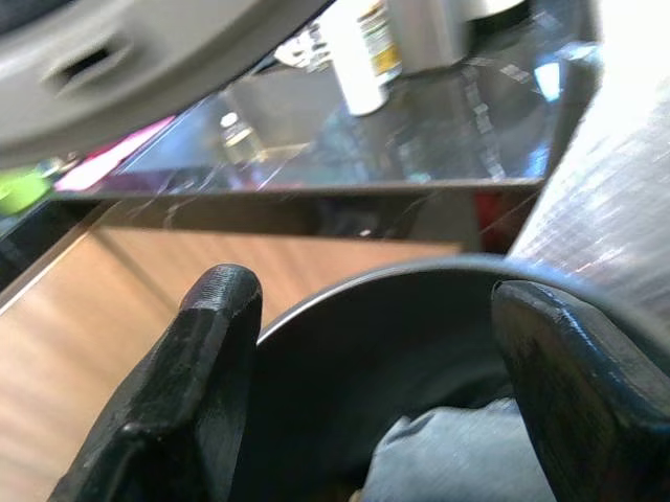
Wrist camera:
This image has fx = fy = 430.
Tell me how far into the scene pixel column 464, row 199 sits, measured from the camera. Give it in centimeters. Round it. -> About 45 centimeters.
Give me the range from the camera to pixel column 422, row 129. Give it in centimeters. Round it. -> Around 56 centimeters.
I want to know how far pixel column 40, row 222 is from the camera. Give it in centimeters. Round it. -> I'd say 91 centimeters.
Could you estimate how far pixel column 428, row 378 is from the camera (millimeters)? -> 345 millimeters from the camera.
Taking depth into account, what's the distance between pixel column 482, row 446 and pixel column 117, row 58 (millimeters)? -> 340 millimeters or so.
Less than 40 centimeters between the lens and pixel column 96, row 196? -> no
